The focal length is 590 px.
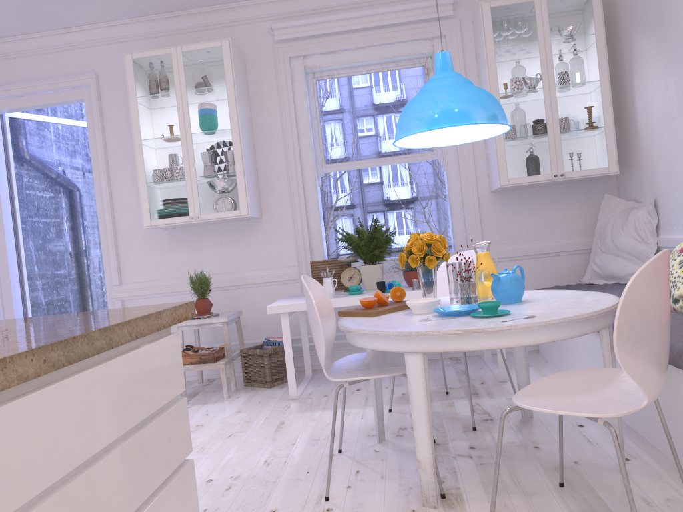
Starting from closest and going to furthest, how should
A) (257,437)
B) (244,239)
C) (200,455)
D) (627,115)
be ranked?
(200,455), (257,437), (627,115), (244,239)

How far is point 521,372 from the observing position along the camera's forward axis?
9.58 feet

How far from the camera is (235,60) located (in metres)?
4.39

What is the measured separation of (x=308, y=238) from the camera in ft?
15.4

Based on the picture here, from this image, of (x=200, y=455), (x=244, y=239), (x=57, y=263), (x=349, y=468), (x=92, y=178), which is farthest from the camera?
(x=92, y=178)

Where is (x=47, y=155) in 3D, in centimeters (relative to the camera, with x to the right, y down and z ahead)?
(-273, -93, 550)

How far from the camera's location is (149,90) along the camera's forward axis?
4383mm

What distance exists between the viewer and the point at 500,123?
264cm

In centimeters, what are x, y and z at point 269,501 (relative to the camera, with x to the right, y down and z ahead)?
(-28, 94, 227)

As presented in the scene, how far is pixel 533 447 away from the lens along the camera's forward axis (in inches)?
99.8

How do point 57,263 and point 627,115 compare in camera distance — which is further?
point 57,263

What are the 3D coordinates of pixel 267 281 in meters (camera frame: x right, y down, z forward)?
(-0.59, 0.20, 4.72)

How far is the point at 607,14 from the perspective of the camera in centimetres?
431

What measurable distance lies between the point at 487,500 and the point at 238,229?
10.4 ft

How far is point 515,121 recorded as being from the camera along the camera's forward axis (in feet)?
13.6

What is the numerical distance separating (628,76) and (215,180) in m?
2.99

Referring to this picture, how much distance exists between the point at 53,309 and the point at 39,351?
5016 mm

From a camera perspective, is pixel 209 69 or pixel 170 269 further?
pixel 170 269

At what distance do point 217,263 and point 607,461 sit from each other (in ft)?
10.8

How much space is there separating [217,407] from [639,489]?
2546 mm

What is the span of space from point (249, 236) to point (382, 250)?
1.22 m

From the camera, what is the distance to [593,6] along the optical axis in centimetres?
407

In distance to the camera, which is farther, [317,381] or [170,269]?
[170,269]
